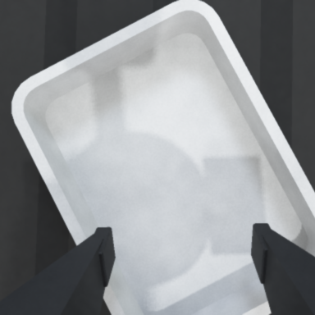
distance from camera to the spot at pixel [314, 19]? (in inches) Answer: Its depth is about 6.3 in.
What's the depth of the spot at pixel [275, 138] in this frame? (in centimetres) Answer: The spot at pixel [275, 138] sits about 13.2 cm away.
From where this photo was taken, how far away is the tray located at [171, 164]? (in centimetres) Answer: About 15.8 cm from the camera.
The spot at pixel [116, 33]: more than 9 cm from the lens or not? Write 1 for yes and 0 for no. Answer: 1
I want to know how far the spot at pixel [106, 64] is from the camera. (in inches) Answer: Estimated at 6.0 in.
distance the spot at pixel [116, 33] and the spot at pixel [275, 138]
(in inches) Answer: Just about 3.4 in.
